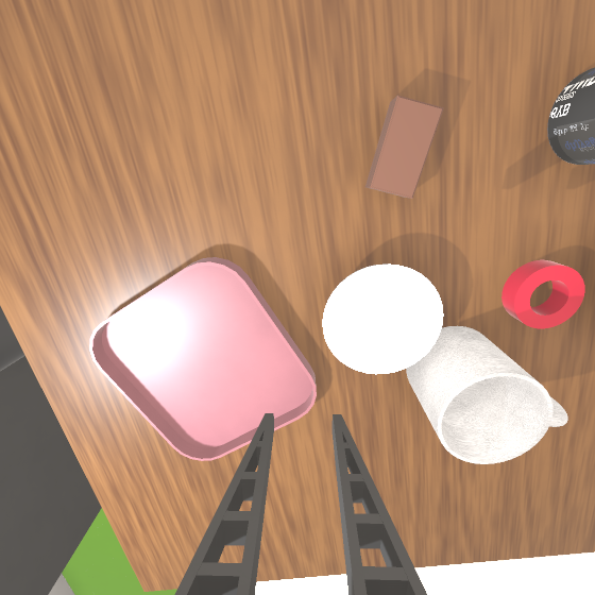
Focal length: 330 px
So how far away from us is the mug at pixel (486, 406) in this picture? 30.8 cm.
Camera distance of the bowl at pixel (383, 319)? 30.3 cm.
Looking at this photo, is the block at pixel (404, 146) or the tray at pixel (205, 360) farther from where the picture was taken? The tray.
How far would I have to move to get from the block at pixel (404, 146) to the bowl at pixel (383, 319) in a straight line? 14.7 cm.
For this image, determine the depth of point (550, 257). 28.5 cm.
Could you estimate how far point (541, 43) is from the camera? 23.3 cm.
